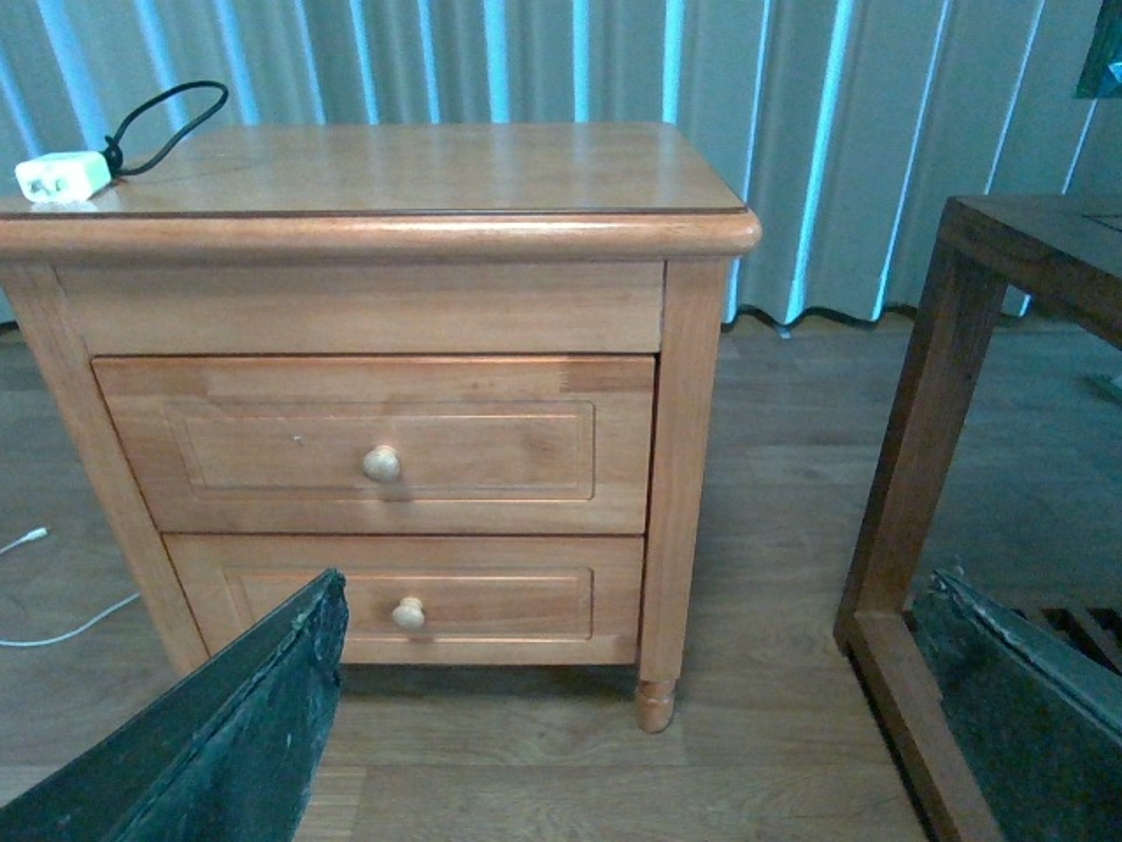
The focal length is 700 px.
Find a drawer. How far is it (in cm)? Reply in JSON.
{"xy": [500, 600], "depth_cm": 56.3}
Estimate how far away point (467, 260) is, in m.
0.411
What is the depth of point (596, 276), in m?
0.420
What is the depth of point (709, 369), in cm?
45.2
